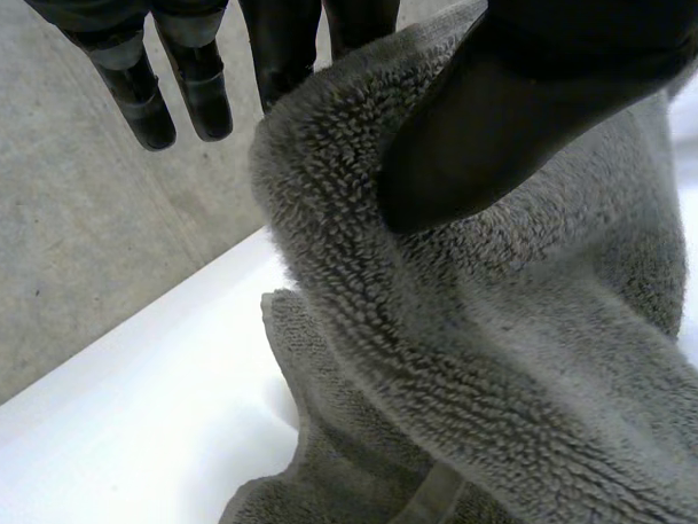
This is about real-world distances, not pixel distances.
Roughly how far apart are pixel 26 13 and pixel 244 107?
0.308m

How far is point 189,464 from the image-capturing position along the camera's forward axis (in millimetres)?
379

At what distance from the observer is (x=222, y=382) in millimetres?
458

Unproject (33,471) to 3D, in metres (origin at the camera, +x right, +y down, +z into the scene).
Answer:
(-0.299, 0.199, 0.420)

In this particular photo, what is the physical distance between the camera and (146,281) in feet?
2.256

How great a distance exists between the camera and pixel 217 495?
0.346 meters

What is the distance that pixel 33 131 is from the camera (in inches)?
23.07

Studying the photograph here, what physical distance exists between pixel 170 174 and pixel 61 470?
43.6 centimetres

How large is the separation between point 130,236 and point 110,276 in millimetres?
65

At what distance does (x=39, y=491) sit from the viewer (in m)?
0.395

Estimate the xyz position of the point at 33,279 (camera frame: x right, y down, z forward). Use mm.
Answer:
(-426, 23, 599)

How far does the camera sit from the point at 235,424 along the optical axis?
15.87 inches

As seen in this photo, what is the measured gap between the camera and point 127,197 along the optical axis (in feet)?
2.174

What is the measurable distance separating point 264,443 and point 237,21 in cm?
67.0

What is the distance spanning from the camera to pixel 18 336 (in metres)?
0.594

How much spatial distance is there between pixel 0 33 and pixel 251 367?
0.527 meters

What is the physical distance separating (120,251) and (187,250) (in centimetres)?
9.8

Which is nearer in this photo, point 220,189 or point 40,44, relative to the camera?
point 40,44

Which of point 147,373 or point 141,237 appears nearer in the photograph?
point 147,373

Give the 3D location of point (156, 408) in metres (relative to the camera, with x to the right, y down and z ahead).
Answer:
(-0.194, 0.148, 0.449)

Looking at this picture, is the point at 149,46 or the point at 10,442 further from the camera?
the point at 149,46
